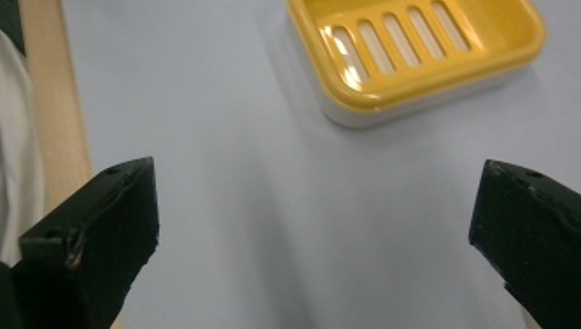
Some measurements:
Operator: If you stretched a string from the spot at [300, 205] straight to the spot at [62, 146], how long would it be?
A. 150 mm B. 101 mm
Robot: A.
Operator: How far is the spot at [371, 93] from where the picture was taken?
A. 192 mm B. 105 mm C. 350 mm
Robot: A.
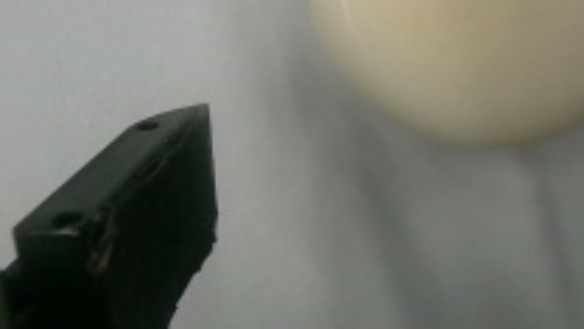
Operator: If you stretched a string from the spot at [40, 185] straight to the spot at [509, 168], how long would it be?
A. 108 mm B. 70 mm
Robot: A.
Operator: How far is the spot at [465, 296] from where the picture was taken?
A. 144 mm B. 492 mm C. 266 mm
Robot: A.
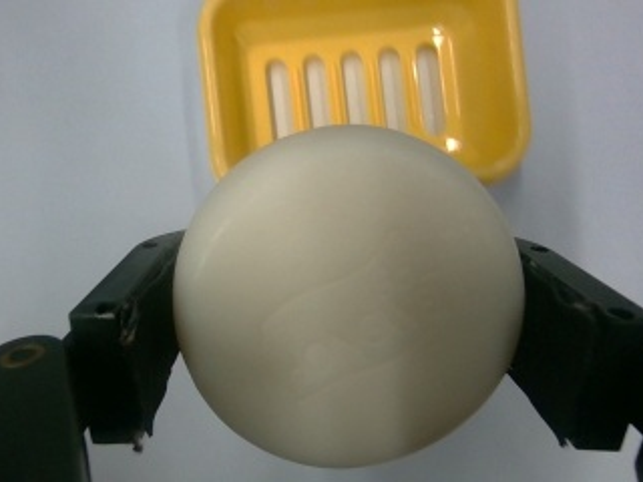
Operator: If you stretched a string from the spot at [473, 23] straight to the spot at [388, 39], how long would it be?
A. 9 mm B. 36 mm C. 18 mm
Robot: B.
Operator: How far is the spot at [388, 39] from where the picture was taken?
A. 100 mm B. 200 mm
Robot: B.
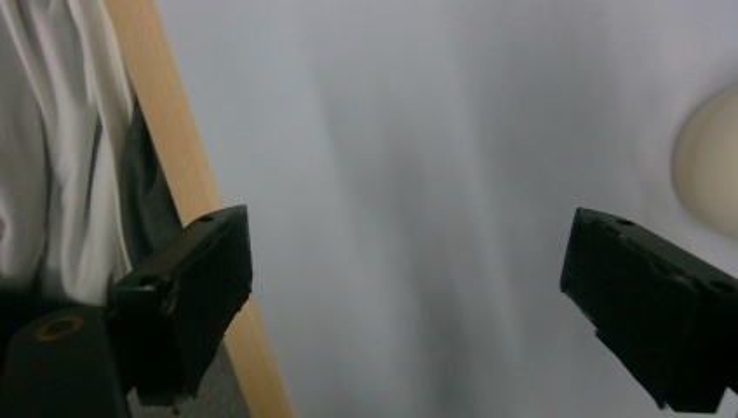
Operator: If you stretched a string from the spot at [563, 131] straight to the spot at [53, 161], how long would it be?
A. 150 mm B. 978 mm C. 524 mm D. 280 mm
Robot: D.
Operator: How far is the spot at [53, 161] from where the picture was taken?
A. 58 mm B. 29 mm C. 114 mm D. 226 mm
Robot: D.
